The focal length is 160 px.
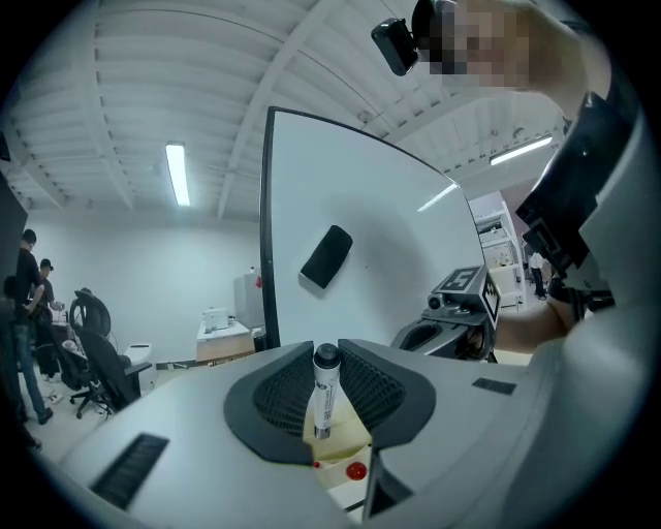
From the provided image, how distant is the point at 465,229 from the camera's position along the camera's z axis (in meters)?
0.667

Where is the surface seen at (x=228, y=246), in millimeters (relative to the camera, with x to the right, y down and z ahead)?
(-1905, -256, 2725)

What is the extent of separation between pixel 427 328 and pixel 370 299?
0.145 m

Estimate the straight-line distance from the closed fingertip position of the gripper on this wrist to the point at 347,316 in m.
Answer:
0.188

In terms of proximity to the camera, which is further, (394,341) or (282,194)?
(282,194)

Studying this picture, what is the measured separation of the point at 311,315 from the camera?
0.260m

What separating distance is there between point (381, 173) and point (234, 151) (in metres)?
1.856

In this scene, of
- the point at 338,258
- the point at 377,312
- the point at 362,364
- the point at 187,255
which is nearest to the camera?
the point at 362,364

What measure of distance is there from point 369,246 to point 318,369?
289 millimetres

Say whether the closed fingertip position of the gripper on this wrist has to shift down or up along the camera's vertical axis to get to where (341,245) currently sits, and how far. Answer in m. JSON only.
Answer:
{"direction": "up", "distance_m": 0.079}

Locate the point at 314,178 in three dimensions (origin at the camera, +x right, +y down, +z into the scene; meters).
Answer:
(-0.028, -0.183, 0.325)

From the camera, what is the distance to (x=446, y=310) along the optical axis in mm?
178

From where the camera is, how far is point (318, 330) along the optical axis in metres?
0.260

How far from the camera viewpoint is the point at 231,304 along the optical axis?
100.75 inches

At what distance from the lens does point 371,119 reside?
1.389 meters

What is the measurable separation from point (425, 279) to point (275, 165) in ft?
1.606

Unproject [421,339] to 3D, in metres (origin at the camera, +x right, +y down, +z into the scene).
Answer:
(0.128, 0.108, 0.178)

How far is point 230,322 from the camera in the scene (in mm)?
2000

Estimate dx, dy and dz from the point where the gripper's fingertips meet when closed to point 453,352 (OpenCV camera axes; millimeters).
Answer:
(130, 48, 17)

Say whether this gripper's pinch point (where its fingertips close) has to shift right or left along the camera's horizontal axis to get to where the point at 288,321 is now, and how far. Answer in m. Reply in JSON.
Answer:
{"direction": "left", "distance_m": 0.071}

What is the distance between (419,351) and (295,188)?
335 mm

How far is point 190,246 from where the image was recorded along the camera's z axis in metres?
2.263

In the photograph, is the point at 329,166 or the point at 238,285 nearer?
the point at 329,166

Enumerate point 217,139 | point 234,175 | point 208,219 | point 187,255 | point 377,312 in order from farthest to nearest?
point 208,219 > point 187,255 > point 234,175 > point 217,139 > point 377,312

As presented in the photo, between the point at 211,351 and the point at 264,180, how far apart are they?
1457 mm

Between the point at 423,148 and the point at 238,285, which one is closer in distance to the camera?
the point at 423,148

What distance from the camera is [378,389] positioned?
6.4 centimetres
